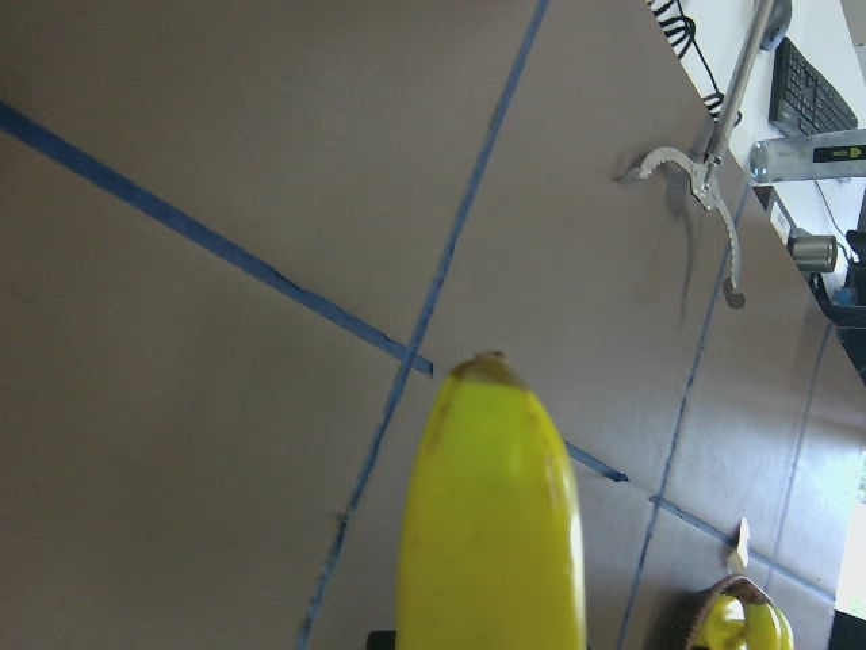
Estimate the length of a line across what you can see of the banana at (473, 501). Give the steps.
Actual size ~ 3.2 cm
Edge pixels: (407, 501), (577, 501)
Size in the image = 577 - 407 = 170 px
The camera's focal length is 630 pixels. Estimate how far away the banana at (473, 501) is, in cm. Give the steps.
Depth = focal length * actual size / size in the image = 630 * 3.2 / 170 = 11.9 cm
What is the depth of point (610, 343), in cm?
58.9
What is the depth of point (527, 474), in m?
0.113
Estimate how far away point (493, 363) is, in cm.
13.9
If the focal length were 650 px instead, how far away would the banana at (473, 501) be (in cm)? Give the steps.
Depth = focal length * actual size / size in the image = 650 * 3.2 / 170 = 12.2 cm
